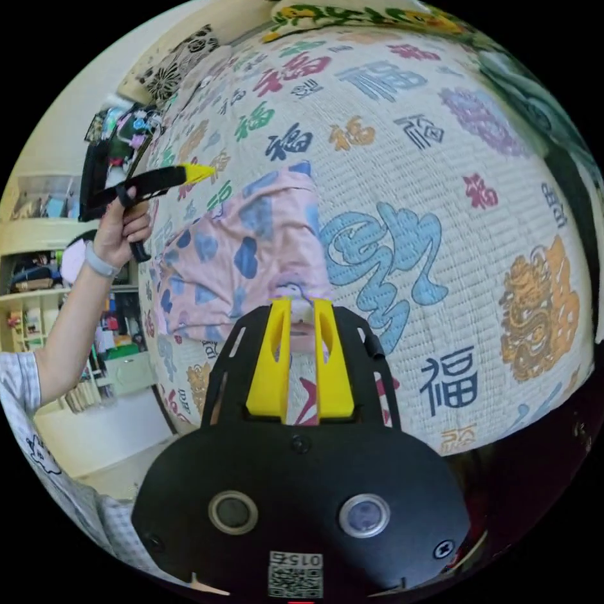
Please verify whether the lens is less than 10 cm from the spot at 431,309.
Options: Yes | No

No

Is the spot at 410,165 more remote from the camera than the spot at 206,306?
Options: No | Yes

No

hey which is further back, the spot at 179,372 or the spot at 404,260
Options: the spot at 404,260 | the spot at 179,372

the spot at 179,372

